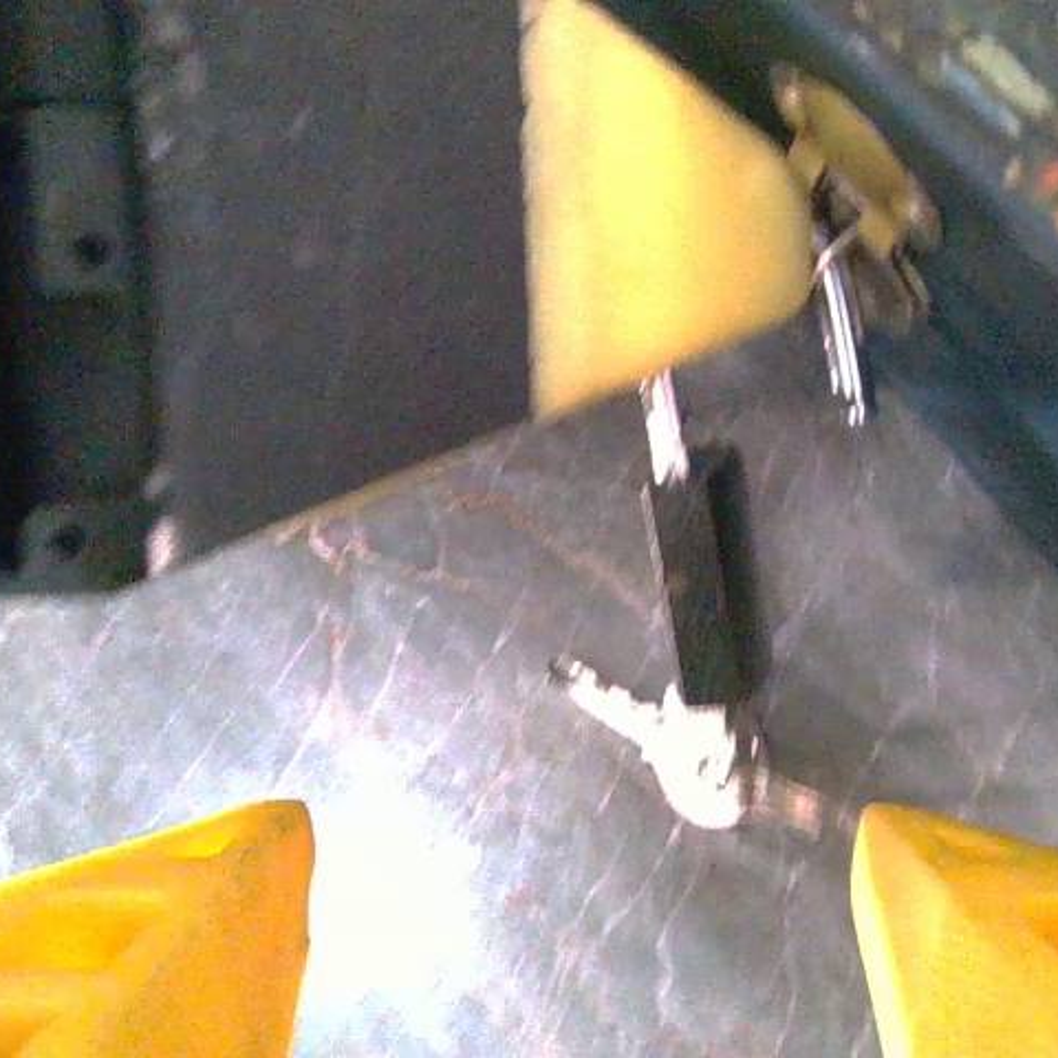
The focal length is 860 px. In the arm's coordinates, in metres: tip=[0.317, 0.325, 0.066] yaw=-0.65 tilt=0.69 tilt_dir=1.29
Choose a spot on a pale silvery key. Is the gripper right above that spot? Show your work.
Pale silvery key: at (668, 739)
Where the gripper would land: (669, 794)
Error right in the picture ≈ 0.000 m
Error up in the picture ≈ 0.009 m
Picture right, in the arm's axes = (cos(yaw), sin(yaw)) = (cos(-0.65), sin(-0.65)) = (0.796, -0.605)
Picture up, in the arm's axes = (-sin(yaw), cos(yaw)) = (0.605, 0.796)
Move = error right × picture right + error up × picture up = 0.000 × (0.796, -0.605) + 0.009 × (0.605, 0.796) = (0.005, 0.007) m
New position = tip + move = (0.317, 0.325) + (0.005, 0.007) = (0.322, 0.332) m
Length of the move = √(0.005² + 0.007²) = 0.009 m
Lined up (within 0.02 m)? 0.009 < 0.02, so yes
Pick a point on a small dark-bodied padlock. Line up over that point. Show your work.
Small dark-bodied padlock: at (704, 578)
Where the gripper would land: (669, 794)
Error right in the picture ≈ 0.013 m
Error up in the picture ≈ 0.030 m
Picture right, in the arm's axes = (cos(yaw), sin(yaw)) = (cos(-0.65), sin(-0.65)) = (0.796, -0.605)
Picture up, in the arm's axes = (-sin(yaw), cos(yaw)) = (0.605, 0.796)
Move = error right × picture right + error up × picture up = 0.013 × (0.796, -0.605) + 0.030 × (0.605, 0.796) = (0.028, 0.016) m
New position = tip + move = (0.317, 0.325) + (0.028, 0.016) = (0.345, 0.341) m
Length of the move = √(0.028² + 0.016²) = 0.032 m
Already lined up (within 0.02 m)? 0.032 ≥ 0.02, so no
